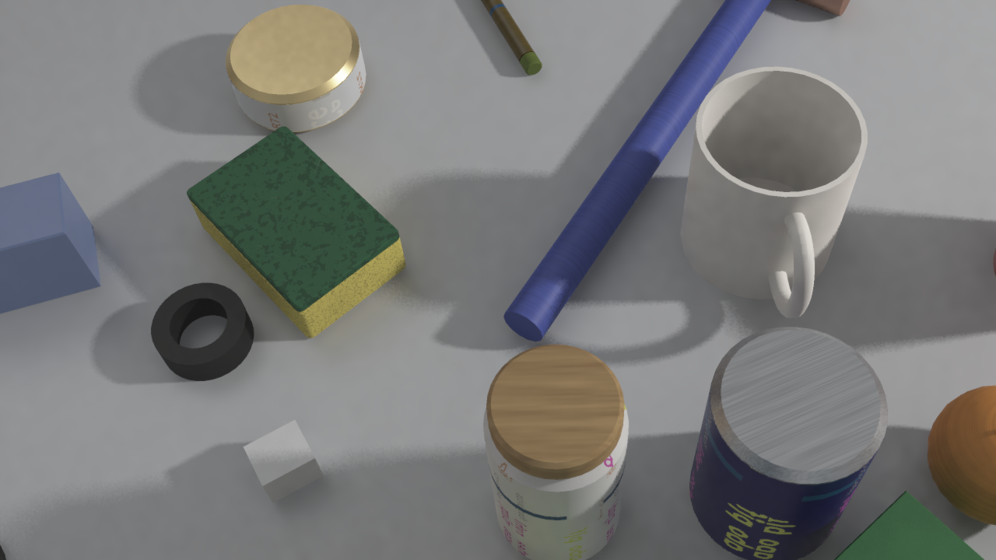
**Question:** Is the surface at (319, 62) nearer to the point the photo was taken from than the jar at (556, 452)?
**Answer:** No

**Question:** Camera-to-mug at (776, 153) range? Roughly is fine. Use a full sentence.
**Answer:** In this image, the depth of the mug at (776, 153) is roughly 64 cm.

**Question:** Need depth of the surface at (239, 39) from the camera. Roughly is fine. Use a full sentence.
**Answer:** The surface at (239, 39) has a depth from the camera of 71 cm.

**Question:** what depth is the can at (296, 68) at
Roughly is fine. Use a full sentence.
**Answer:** Measured from the camera, the can at (296, 68) is 69 cm away.

